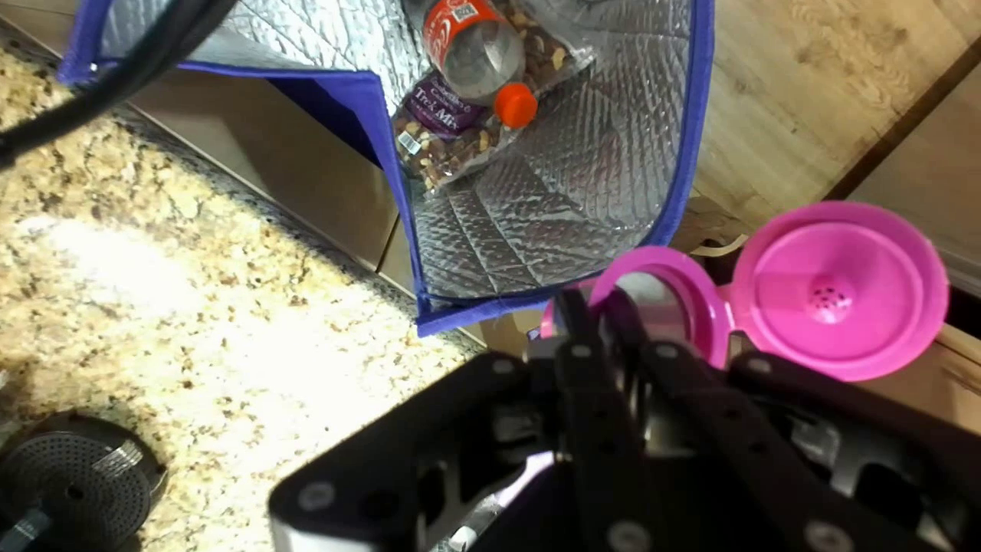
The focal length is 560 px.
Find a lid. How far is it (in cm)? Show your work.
Location: (516, 104)
Edges: (500, 89), (530, 120)
Apparent span = sqrt((530 - 500)^2 + (120 - 89)^2) = 43 px
Real span ≈ 3.3 cm
Depth = focal length * real span / apparent span = 560 * 3.3 / 43 = 43.0 cm
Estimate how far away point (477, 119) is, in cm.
56.9
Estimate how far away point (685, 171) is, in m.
0.297
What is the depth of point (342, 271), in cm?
46.1
